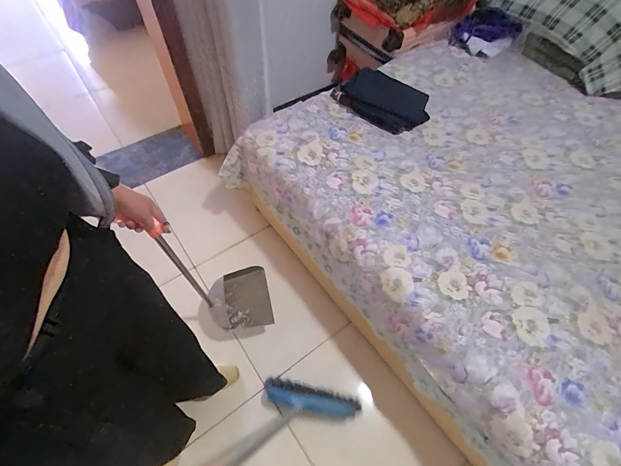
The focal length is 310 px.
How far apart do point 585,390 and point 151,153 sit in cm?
203.7

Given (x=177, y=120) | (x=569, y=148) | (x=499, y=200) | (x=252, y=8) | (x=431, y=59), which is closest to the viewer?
(x=252, y=8)

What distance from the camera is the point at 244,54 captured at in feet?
3.51

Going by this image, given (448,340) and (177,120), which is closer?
(448,340)

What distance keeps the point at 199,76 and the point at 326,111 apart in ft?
2.17

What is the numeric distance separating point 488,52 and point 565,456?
5.299 ft

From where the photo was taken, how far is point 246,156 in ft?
3.88

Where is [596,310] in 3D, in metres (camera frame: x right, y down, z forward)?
(0.786, 0.214, 0.855)

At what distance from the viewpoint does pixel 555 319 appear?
830 millimetres

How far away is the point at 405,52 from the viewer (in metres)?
1.43

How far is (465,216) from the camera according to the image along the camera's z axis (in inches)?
39.75

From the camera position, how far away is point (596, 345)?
2.629 ft

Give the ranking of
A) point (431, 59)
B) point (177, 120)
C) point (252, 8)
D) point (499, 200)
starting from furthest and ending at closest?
point (177, 120) > point (431, 59) > point (499, 200) > point (252, 8)

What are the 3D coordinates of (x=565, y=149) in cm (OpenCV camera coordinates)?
(97.1, -31.9, 118.5)

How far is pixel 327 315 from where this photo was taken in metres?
1.33

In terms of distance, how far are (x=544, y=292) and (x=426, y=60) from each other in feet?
3.66

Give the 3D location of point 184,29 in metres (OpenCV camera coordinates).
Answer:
(-0.496, -0.799, 1.224)

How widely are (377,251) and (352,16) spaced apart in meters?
1.14

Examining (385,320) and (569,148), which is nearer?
(385,320)

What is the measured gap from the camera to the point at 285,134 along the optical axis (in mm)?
1130

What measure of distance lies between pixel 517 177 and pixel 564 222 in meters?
0.21

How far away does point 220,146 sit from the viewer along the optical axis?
171.7 cm

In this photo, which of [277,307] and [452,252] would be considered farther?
[277,307]
